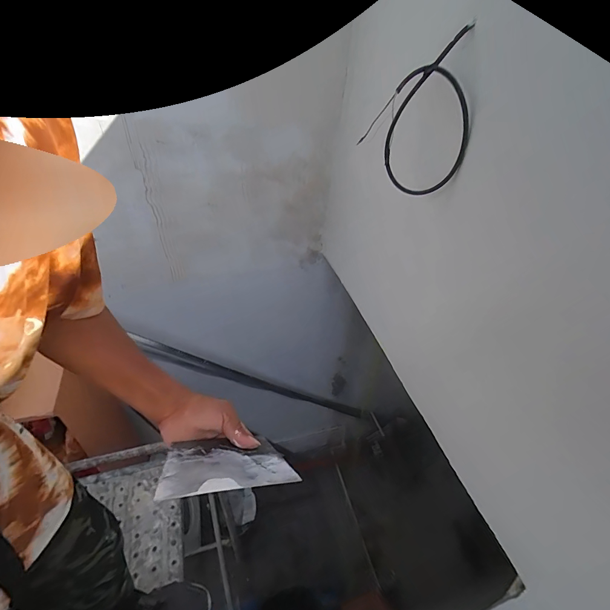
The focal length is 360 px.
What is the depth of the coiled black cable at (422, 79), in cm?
74.7
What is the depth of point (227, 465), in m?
0.414
